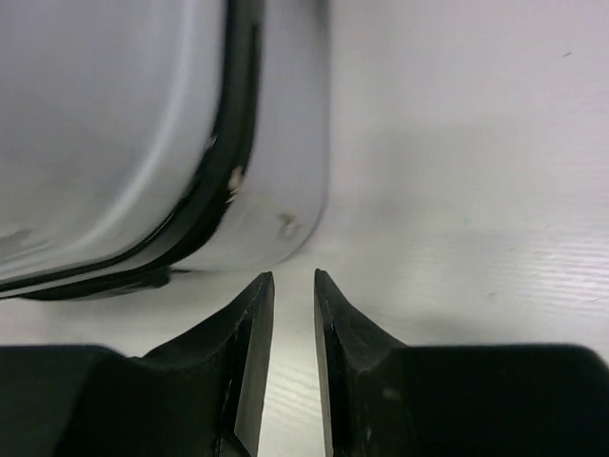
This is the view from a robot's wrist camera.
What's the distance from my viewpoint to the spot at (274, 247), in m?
0.25 meters

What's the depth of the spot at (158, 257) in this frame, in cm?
18 centimeters

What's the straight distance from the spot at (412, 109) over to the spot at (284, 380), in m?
0.21 meters

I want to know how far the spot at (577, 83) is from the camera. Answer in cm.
21 centimeters

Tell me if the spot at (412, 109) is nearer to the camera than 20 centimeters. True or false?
false

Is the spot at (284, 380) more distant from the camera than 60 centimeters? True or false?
false

